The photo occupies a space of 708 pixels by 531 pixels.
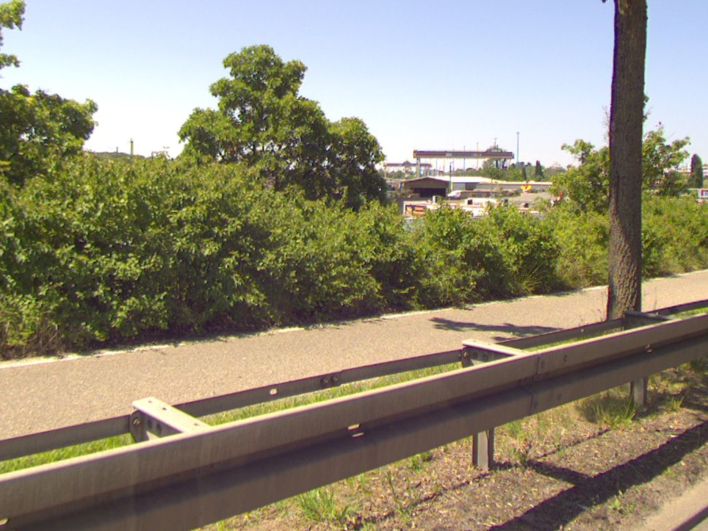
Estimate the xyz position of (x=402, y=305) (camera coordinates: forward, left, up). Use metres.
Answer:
(9.25, -0.58, -0.46)

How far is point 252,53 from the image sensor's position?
1590 centimetres

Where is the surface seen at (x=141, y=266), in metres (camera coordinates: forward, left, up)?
(6.47, 1.93, -0.01)

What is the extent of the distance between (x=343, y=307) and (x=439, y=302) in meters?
1.69

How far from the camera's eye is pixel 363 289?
8.64 m

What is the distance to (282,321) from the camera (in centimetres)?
762

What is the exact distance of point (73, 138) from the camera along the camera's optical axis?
27.9 feet

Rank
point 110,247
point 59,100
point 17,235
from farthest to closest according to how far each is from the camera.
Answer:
point 59,100, point 110,247, point 17,235

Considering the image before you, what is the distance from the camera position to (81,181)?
6580mm

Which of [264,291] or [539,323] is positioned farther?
[539,323]

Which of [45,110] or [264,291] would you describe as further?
[45,110]

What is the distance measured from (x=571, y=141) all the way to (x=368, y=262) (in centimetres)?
1732

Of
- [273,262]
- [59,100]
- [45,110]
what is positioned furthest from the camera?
[59,100]

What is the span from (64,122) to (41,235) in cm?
321

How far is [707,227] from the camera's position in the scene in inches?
764

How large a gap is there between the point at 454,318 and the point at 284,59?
426 inches

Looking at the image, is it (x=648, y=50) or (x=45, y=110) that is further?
(x=45, y=110)

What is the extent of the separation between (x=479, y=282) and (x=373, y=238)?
225cm

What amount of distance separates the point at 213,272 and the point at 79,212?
1.42 meters

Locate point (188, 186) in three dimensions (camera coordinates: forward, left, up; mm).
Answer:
(7409, 1724, 779)

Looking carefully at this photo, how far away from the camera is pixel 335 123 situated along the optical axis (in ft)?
60.2

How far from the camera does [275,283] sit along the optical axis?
26.0ft

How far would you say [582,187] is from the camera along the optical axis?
80.2 feet
